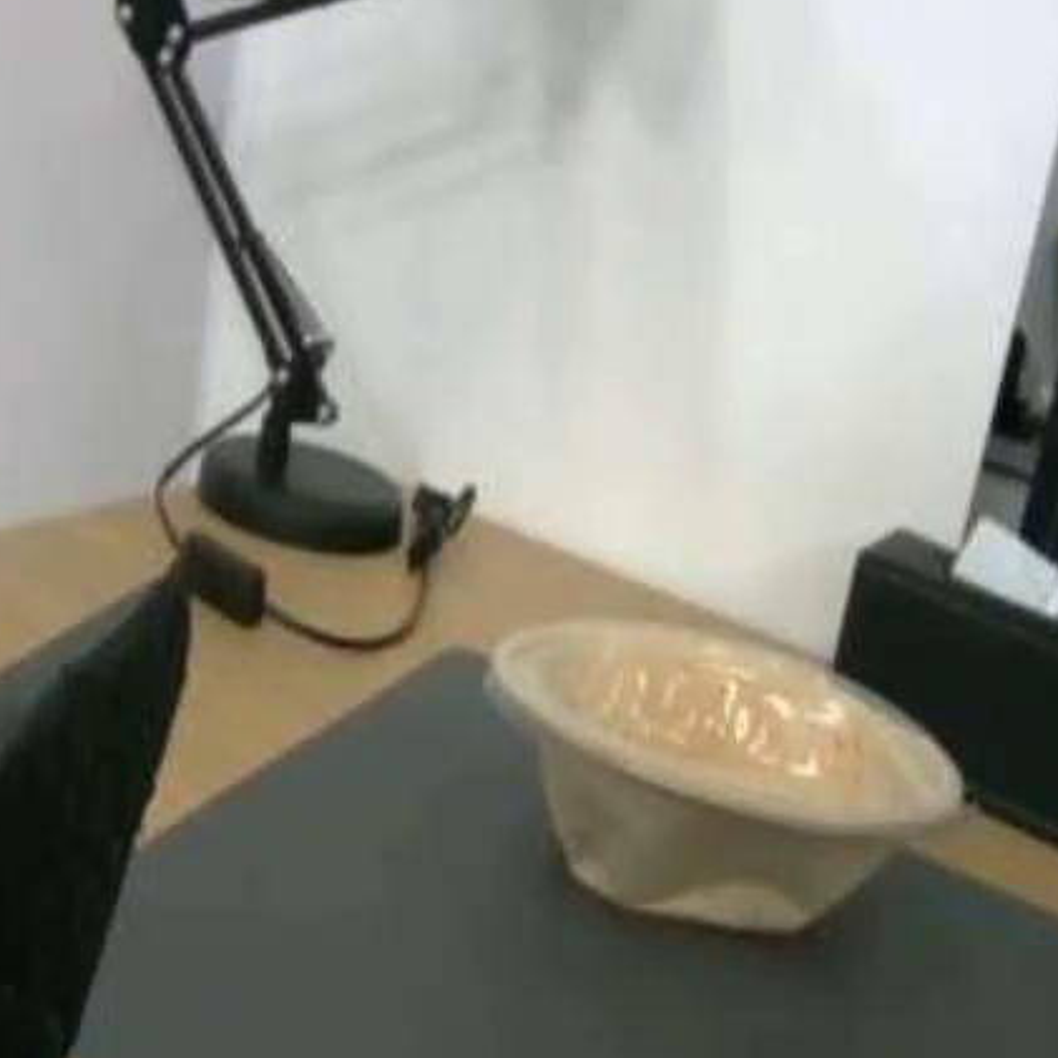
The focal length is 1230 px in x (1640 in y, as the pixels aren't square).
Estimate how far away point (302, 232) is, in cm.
106.8
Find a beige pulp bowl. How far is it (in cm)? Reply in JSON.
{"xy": [735, 785], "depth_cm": 48.0}
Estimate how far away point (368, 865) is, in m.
0.521
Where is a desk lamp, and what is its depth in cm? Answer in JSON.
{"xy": [350, 513], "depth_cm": 84.5}
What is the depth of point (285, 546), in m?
0.826
